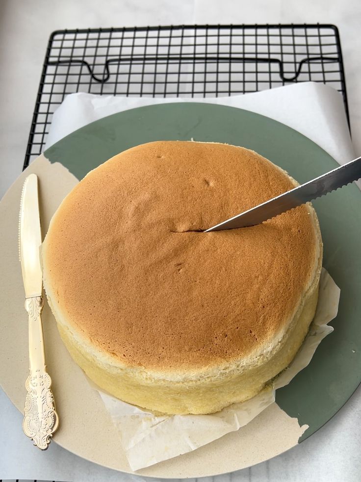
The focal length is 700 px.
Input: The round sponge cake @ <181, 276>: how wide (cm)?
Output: 17.1
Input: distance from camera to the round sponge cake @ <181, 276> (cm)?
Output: 42.1
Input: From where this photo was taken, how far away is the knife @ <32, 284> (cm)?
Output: 48.3
